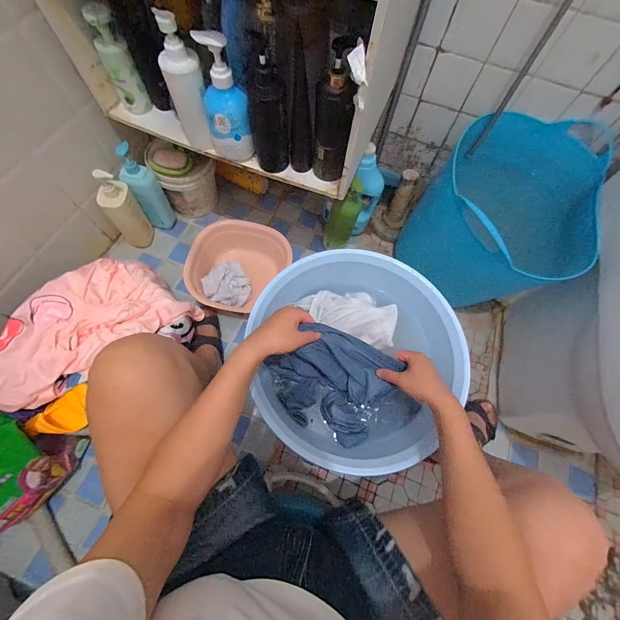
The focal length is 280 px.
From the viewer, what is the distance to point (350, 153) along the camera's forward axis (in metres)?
0.484

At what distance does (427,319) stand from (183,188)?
2.465 ft

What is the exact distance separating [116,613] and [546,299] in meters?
0.937

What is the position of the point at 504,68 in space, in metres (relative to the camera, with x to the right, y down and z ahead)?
(0.451, -0.561, 0.651)

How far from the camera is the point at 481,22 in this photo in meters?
0.611

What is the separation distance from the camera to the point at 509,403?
76.8 centimetres

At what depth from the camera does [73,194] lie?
71.0 centimetres

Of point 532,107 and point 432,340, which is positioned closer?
point 432,340

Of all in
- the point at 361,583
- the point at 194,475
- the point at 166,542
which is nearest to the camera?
the point at 166,542

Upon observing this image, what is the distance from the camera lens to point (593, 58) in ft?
1.923

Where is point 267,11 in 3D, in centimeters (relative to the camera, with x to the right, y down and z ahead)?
(-6.6, -46.5, 43.6)

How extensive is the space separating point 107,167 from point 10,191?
10.24 inches

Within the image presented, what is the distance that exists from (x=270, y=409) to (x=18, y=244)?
691 millimetres

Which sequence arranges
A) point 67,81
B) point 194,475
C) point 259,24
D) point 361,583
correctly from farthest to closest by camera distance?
point 67,81 > point 259,24 > point 361,583 > point 194,475

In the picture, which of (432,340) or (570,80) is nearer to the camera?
(432,340)

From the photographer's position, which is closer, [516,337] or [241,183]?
[516,337]

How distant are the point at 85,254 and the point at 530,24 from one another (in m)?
1.200

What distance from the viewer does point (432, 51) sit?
2.235 ft

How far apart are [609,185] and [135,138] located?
1.156 meters

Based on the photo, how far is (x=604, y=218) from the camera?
59.1 centimetres

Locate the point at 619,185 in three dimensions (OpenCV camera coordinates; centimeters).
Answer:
(64.4, -25.9, 58.3)

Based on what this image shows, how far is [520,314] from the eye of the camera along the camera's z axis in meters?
0.801

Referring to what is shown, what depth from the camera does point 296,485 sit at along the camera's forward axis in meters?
0.685
